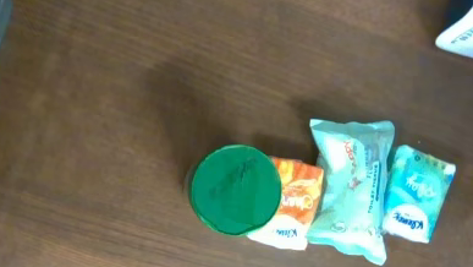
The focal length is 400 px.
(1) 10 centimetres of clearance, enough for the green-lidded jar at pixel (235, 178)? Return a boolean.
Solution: true
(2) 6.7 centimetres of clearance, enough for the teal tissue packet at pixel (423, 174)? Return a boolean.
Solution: true
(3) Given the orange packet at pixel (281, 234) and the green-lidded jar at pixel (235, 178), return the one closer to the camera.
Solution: the green-lidded jar
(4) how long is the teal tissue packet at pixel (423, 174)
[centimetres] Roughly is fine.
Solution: 7 centimetres
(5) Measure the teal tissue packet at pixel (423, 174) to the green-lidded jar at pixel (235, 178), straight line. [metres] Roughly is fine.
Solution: 0.18 metres
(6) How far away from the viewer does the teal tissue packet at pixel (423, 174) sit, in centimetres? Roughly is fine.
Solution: 34 centimetres
